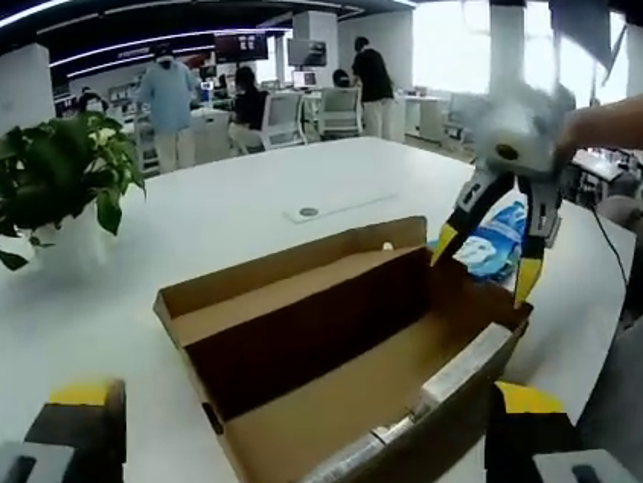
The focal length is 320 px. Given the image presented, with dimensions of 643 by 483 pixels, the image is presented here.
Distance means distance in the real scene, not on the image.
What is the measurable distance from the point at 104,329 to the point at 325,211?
1.583ft

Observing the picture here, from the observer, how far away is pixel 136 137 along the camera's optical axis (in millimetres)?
2556

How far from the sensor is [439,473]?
0.21 m

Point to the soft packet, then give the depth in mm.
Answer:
(491,239), 481 mm

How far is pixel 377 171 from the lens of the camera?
92.2 cm

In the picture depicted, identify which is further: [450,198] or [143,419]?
[450,198]

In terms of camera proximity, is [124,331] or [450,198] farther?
[450,198]

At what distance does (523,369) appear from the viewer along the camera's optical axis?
0.29m

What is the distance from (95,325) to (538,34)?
5.19 metres

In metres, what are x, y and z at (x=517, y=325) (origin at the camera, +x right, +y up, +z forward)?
(0.201, -0.086, 0.277)

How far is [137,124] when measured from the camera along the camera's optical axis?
8.119ft

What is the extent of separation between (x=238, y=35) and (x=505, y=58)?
364.8cm

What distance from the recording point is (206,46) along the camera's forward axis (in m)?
5.49

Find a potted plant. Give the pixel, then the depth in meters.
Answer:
[49, 183], 0.329 meters

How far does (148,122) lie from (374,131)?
244.9cm

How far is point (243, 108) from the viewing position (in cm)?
263.1

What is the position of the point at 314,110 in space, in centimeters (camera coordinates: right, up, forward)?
(-6.8, 146.3, 338.6)

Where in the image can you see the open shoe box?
[339, 374]

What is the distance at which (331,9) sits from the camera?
17.221ft

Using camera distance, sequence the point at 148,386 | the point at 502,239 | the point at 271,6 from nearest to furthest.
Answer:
the point at 148,386 < the point at 502,239 < the point at 271,6
